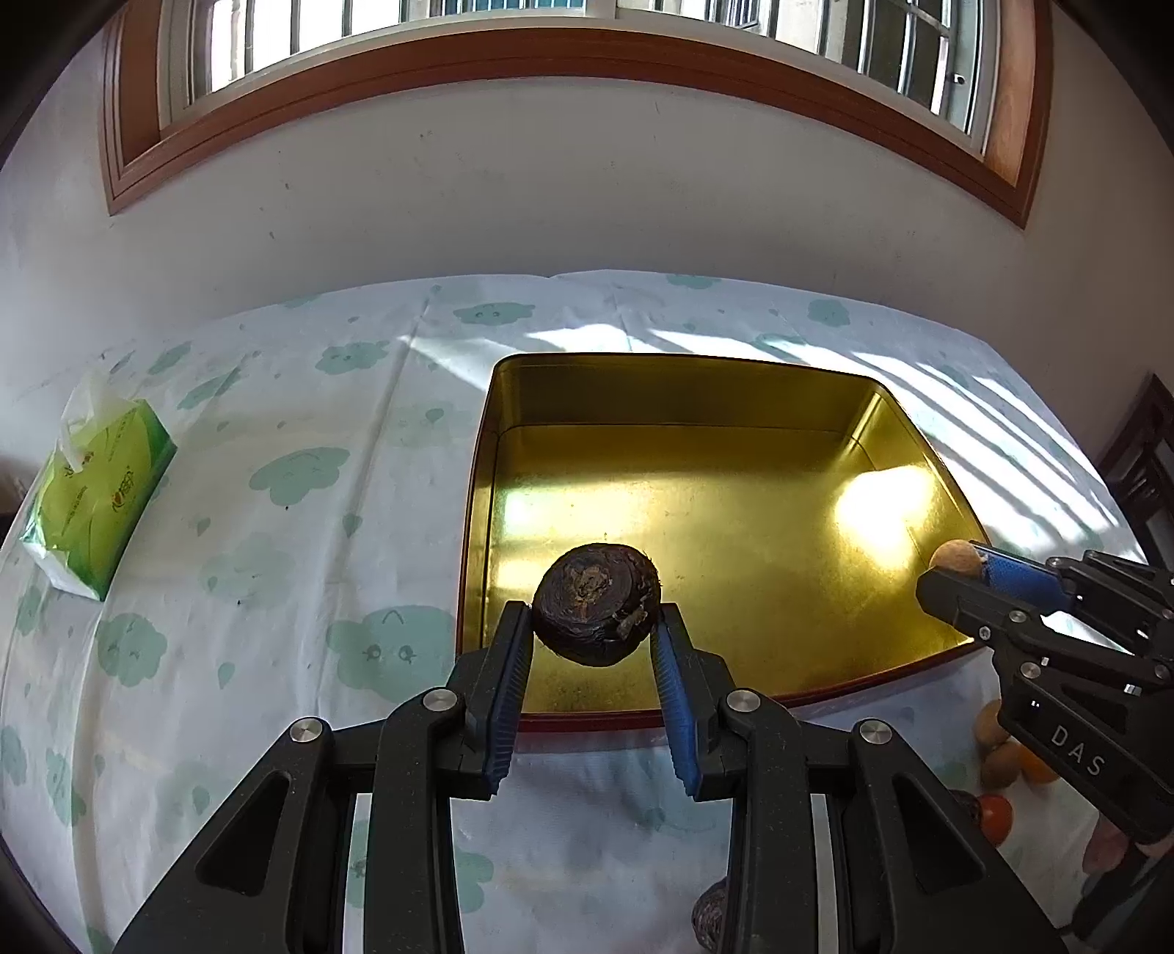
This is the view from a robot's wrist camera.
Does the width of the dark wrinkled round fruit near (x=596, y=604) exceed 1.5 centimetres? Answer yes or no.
yes
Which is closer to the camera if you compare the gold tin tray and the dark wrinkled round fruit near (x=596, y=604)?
dark wrinkled round fruit
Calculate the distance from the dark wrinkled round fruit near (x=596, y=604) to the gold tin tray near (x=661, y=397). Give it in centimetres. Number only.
16.1
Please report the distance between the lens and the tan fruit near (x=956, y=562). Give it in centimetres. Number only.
12.9
